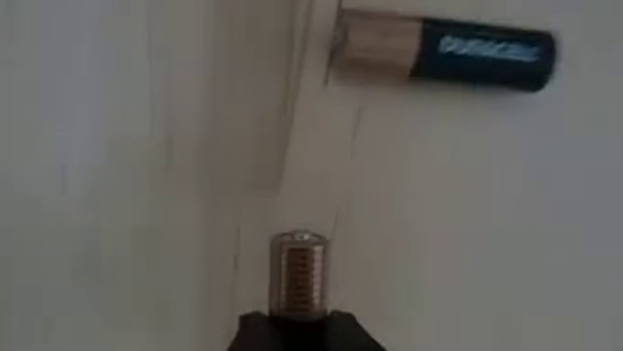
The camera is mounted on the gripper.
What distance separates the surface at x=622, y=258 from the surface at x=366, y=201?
Around 68 millimetres.
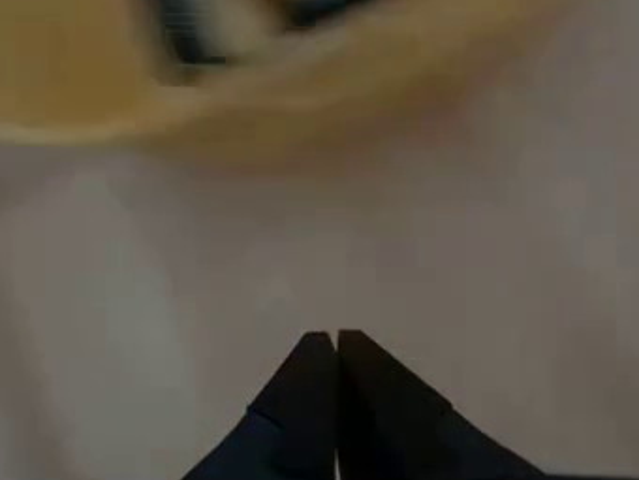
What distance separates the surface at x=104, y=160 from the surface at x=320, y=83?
Around 61 millimetres.
